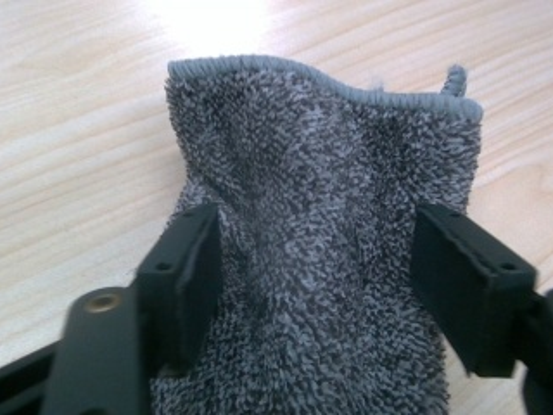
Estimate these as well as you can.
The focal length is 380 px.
Question: Which is farther away in this picture, the point at (408, 175) or the point at (370, 66)?
Answer: The point at (370, 66).

Question: How far away does the point at (531, 310) sit from the point where this was shot? (in mm) Roughly is fine.
Answer: Roughly 67 millimeters.

Question: Is the point at (429, 78) farther from the camera than the point at (260, 144), or is it the other way around?
Answer: The point at (429, 78).

Question: How far into the scene is the point at (177, 23), counting from the camera? (in mm) Roughly is fine.
Answer: Roughly 193 millimeters.

Question: For this image, determine the depth of the point at (73, 260). (in mm) Roughly is fine.
Answer: Roughly 135 millimeters.

